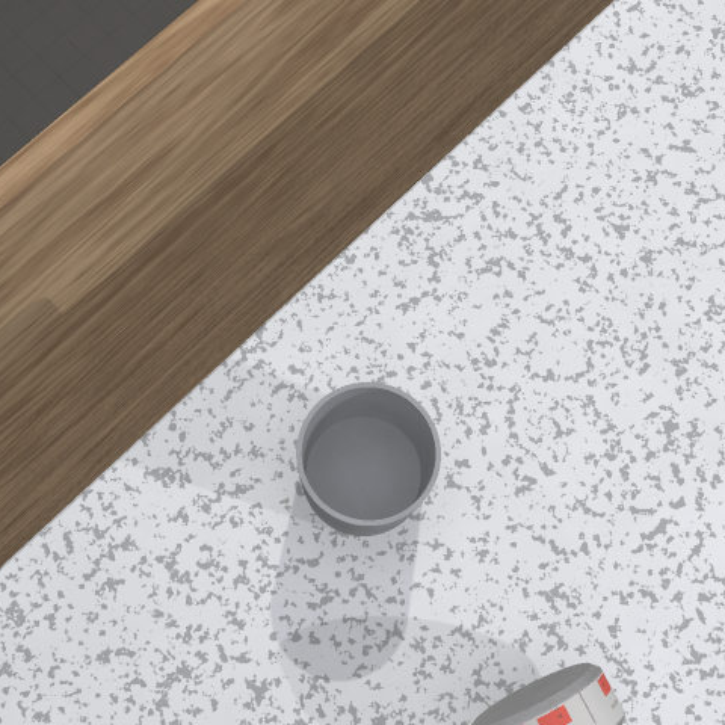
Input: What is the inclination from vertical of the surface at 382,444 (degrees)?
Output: 90 deg
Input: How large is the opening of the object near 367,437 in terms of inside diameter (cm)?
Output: 7.6cm
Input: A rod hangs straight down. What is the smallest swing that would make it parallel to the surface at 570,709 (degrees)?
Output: 77 deg
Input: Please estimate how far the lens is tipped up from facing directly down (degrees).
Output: 14 deg
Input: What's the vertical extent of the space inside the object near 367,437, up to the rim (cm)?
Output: 9.0cm
